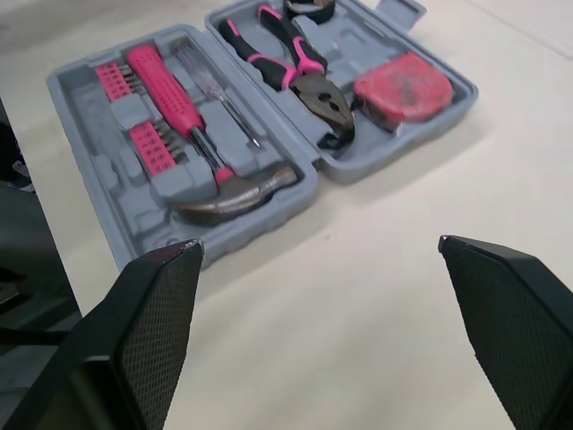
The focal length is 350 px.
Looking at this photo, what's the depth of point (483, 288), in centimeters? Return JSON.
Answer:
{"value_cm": 8.1}
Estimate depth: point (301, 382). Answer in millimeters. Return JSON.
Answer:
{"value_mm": 166}
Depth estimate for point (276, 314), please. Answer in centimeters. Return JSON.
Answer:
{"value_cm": 18.2}
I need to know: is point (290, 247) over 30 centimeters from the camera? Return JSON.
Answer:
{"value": false}
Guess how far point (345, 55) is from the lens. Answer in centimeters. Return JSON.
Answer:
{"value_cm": 27.5}
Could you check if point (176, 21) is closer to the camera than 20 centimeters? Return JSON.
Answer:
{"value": false}
